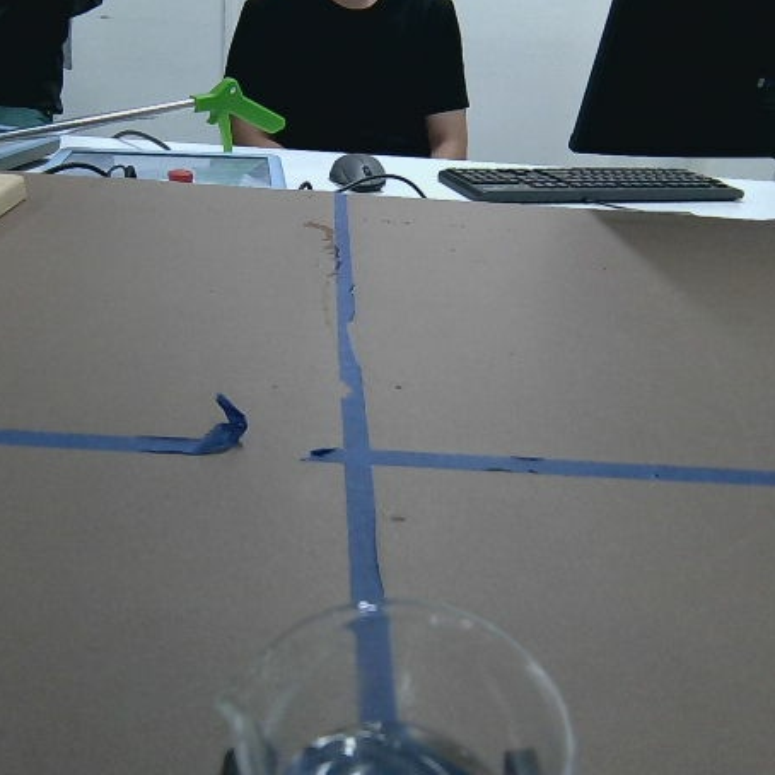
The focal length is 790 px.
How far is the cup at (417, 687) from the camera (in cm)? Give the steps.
True size ~ 8.3 cm
Edges: (231, 687), (555, 687)
Size in pixels = 555 - 231 = 324 px
Depth = focal length * true size / size in pixels = 790 * 8.3 / 324 = 20.2 cm
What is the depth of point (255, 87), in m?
1.58
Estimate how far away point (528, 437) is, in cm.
32.2
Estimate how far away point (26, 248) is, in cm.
48.3
